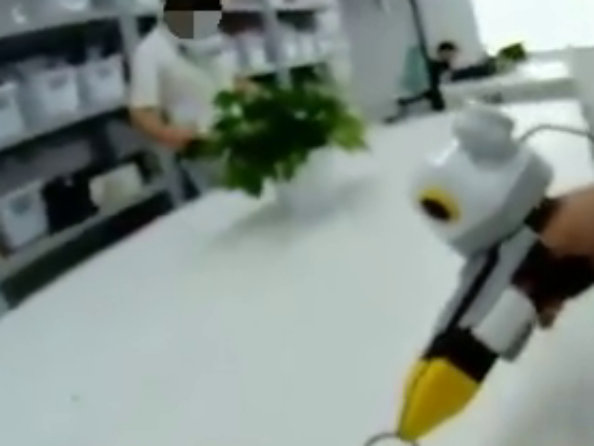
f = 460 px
Query: I'd like the distance from the camera to the spot at (9,197). In m, please. Reply in plain English.
Result: It's about 2.04 m away.
Query: Find the distance between the spot at (541,85) and the camera. In m, please. Reply in plain English.
Result: 2.84 m from the camera.
Query: Measure the straight-line distance from the spot at (9,197) to the spot at (313,24). In m, please. Reply in plain English.
Result: They're about 3.30 m apart.
Query: Say how far the spot at (72,151) is from the spot at (278,436). In m, please. Reply in plain English.
Result: Looks like 2.79 m.
